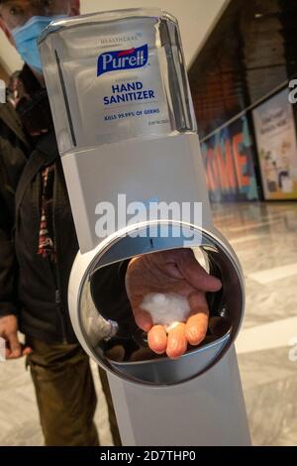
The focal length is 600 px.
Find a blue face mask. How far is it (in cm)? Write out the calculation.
Position in the image: (31, 40)
Edge pixels: (26, 62), (39, 16)
Size in pixels = √((39 − 26)² + (62 − 16)²) = 48 px
Actual size ≈ 12.4 cm
Distance = focal length × actual size ÷ size in pixels = 600 × 12.4 ÷ 48 = 155.0 cm
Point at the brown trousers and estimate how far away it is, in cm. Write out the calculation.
Position in the image: (67, 395)
Edge pixels: (42, 341), (88, 445)
Size in pixels = √((88 − 42)² + (445 − 341)²) = 114 px
Actual size ≈ 35.9 cm
Distance = focal length × actual size ÷ size in pixels = 600 × 35.9 ÷ 114 = 188.9 cm
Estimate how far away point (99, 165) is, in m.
1.15
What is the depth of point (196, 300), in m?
1.22
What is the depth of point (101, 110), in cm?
114.2
